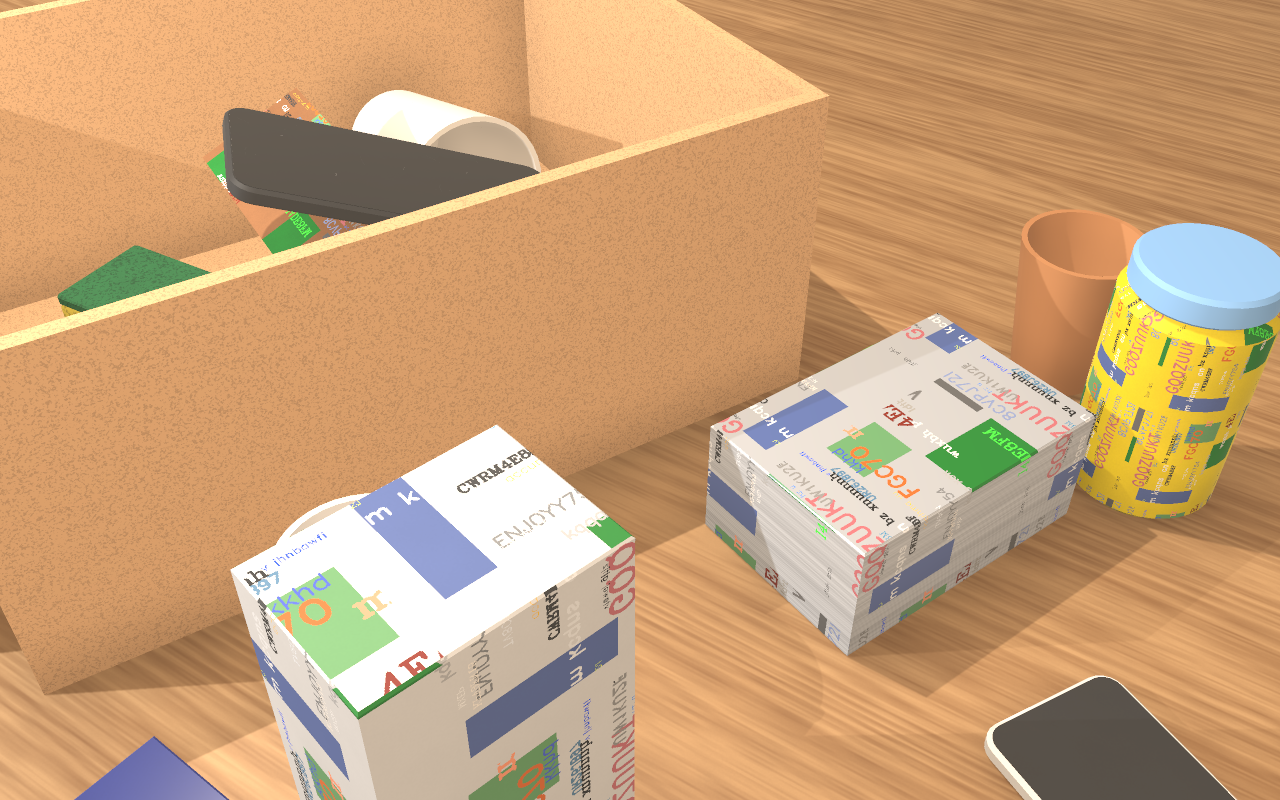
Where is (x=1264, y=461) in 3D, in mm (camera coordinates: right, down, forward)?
(320, 32, 644)

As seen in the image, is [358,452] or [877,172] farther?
[877,172]

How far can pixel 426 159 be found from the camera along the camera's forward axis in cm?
61.5

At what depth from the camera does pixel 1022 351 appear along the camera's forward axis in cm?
67.9

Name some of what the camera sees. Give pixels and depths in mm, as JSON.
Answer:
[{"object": "box", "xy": [893, 476], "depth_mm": 541}, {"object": "cup", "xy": [1063, 297], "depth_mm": 636}]

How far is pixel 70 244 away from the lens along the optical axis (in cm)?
73.2

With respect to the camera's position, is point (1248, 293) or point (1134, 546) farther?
point (1134, 546)

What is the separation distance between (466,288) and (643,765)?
0.210 m

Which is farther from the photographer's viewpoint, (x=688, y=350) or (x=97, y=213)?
(x=97, y=213)

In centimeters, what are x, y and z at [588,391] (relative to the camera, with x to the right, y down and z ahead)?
(-2.5, -0.4, 60.7)

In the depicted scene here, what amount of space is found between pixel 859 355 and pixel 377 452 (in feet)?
0.760

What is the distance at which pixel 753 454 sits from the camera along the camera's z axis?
21.69 inches

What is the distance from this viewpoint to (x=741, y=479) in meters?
0.562

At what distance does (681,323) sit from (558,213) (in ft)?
0.350

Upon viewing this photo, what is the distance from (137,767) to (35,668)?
0.105 m

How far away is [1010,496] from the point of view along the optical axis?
0.562m

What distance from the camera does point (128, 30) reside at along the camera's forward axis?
2.241ft

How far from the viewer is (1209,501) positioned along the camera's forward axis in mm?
621
